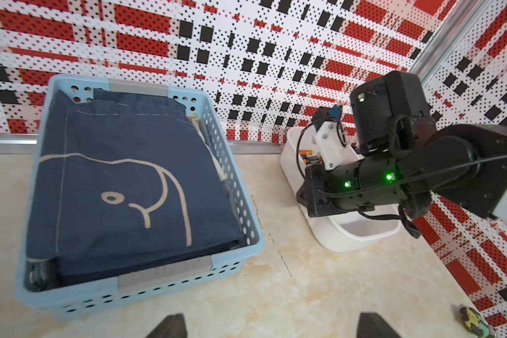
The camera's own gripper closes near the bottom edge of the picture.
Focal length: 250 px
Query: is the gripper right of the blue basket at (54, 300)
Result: Yes
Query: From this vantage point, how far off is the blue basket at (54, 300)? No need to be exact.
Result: Approximately 7 inches
